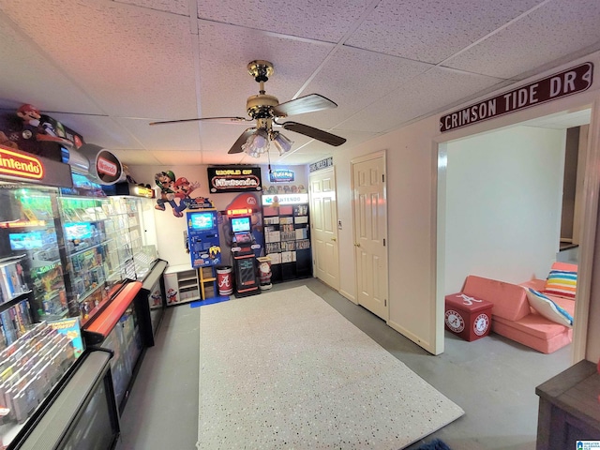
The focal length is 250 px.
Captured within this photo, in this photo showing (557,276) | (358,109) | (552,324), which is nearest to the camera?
(358,109)

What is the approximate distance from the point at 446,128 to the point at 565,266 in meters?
3.01

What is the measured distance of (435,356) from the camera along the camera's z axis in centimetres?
257

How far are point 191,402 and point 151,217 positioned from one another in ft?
10.5

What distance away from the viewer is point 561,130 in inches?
142

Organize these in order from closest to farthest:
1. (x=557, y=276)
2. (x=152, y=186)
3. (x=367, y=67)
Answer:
(x=367, y=67)
(x=557, y=276)
(x=152, y=186)

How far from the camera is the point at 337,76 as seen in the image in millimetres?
1485

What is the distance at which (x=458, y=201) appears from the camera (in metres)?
3.04

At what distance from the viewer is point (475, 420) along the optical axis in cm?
183

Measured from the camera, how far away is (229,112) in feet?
6.48

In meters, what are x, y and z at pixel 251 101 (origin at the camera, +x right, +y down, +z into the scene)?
(-0.26, -0.66, 1.33)

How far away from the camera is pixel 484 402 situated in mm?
1982

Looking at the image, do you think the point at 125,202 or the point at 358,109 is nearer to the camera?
the point at 358,109

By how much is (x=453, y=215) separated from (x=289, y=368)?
257 centimetres

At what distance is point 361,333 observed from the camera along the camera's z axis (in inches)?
120

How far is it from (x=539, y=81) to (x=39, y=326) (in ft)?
11.3

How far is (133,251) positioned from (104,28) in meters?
3.18

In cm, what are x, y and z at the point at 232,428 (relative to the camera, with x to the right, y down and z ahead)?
(-50, 151, 185)

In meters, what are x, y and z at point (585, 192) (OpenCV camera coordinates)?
(1.73, -0.20, 1.51)

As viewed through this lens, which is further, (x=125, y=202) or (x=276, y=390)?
(x=125, y=202)

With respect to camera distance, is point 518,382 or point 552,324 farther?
point 552,324

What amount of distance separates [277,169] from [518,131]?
148 inches

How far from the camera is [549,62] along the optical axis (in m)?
1.45
